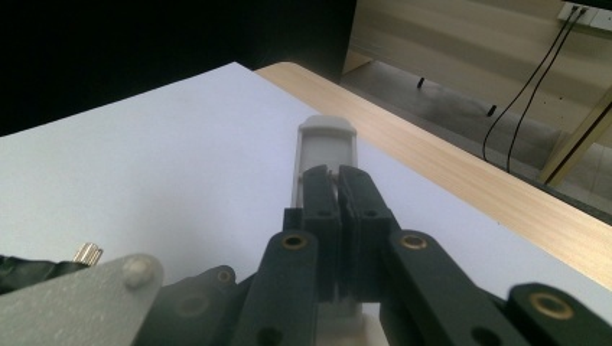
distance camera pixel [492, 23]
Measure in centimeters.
I'd say 110.0 cm.
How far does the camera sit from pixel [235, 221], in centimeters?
25.8 cm, roughly.
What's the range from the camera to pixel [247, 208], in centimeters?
Around 26.8 cm.
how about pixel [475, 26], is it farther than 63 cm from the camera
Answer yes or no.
Yes
